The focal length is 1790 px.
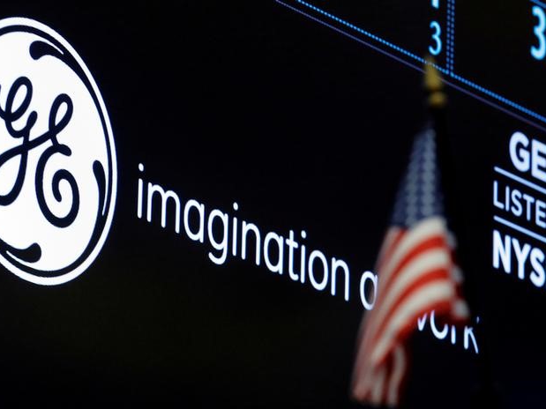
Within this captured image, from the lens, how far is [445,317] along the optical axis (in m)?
4.33

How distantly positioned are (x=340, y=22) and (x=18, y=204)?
3.74 ft

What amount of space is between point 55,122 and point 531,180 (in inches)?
65.5

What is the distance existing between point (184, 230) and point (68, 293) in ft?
1.25

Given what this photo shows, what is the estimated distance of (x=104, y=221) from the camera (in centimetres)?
377

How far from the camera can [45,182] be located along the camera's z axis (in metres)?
3.67

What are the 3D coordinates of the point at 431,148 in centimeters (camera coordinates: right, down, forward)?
(33, -12, 373)

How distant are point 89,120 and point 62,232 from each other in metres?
0.27

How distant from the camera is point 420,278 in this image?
11.8ft

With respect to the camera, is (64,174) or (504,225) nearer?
(64,174)

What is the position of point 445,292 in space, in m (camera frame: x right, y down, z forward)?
(0.35, 0.18, 3.61)

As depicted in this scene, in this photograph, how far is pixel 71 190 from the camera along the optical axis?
12.2 feet

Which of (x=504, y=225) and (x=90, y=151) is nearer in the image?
(x=90, y=151)

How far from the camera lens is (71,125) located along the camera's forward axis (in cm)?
375

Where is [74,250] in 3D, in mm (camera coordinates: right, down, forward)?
(-409, 95, 3689)

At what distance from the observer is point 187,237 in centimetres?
394

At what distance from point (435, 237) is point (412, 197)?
0.36ft

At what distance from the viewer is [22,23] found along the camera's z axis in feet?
12.2

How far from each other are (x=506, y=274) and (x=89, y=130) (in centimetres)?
143

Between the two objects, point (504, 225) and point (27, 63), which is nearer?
point (27, 63)

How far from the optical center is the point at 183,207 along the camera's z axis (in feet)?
12.9
